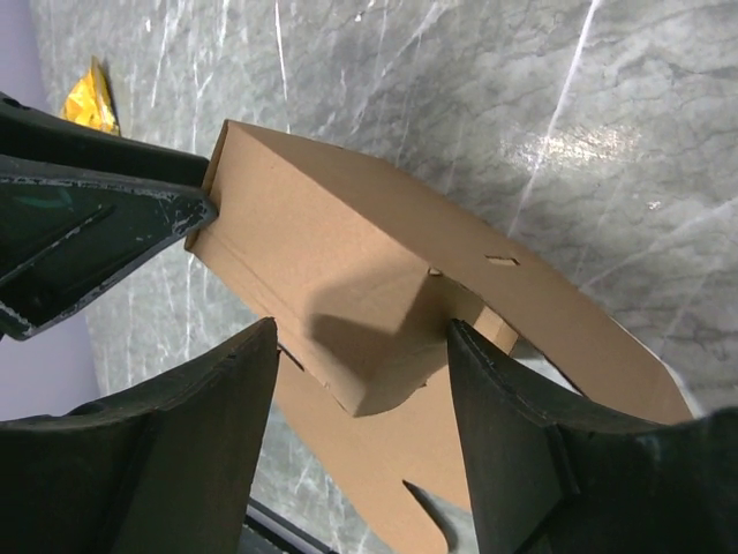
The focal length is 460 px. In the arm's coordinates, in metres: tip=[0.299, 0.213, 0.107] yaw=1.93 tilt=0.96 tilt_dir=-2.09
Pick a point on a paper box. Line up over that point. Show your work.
Paper box: pixel (339, 247)
Where the gripper would land: (361, 330)
Error right in the picture: about -0.005 m
Error up in the picture: about 0.027 m
Picture right, in the arm's axes = (cos(yaw), sin(yaw)) = (cos(1.93), sin(1.93)) = (-0.352, 0.936)
Picture up, in the arm's axes = (-sin(yaw), cos(yaw)) = (-0.936, -0.352)
Move = error right * picture right + error up * picture up = -0.005 * (-0.352, 0.936) + 0.027 * (-0.936, -0.352) = (-0.024, -0.014) m
Goal = tip + move = (0.299, 0.213) + (-0.024, -0.014) = (0.275, 0.199) m
Distance to move = sqrt((-0.024)^2 + (-0.014)^2) = 0.028 m
Lined up before the move (within 0.02 m)? 0.028 >= 0.02, so no
